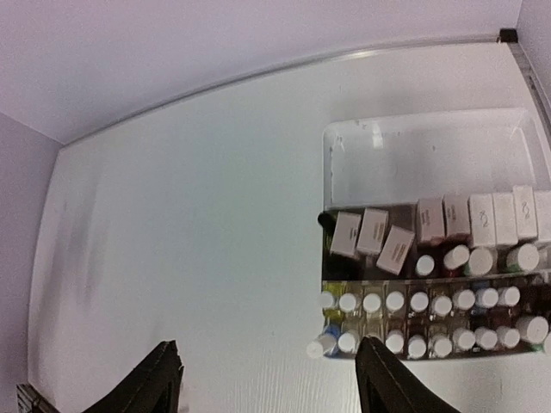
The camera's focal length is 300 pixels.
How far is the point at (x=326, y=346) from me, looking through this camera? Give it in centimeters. Depth: 26.7 centimeters.
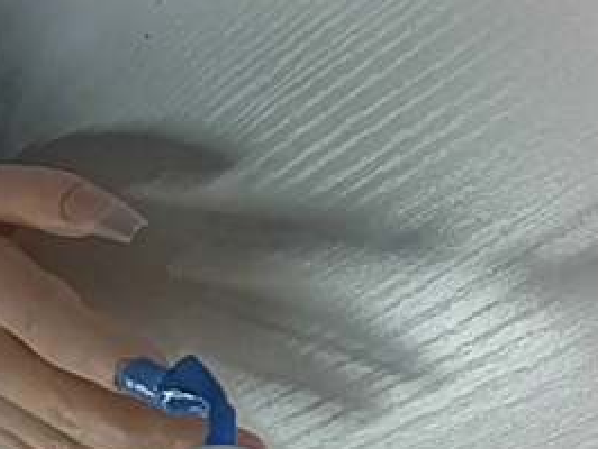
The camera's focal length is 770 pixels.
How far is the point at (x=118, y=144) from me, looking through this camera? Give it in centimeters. Depth: 23.7 centimeters.
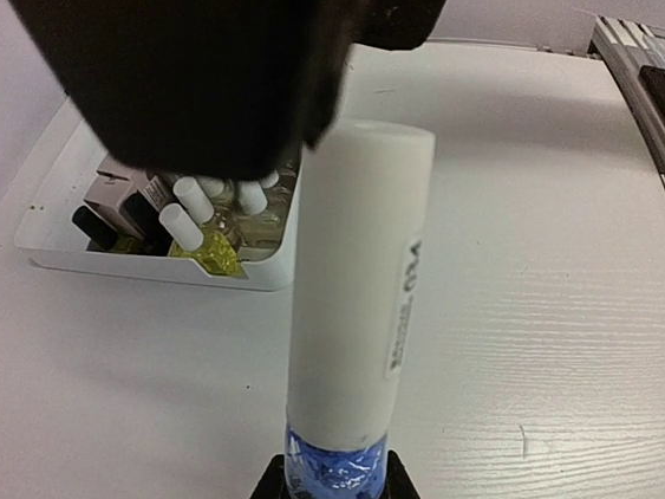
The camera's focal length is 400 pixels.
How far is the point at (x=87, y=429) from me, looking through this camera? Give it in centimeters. Depth: 22.9 centimeters.
